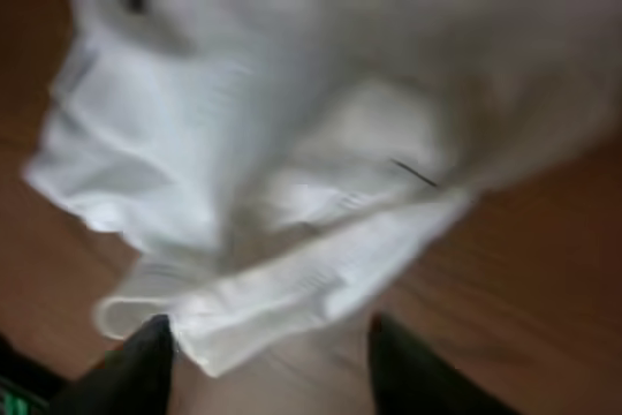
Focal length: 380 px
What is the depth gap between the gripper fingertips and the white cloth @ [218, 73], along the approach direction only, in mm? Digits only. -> 122
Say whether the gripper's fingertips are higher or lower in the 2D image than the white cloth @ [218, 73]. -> lower
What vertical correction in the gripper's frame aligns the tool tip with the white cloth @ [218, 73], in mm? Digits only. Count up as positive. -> 54
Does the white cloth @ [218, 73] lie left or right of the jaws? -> left
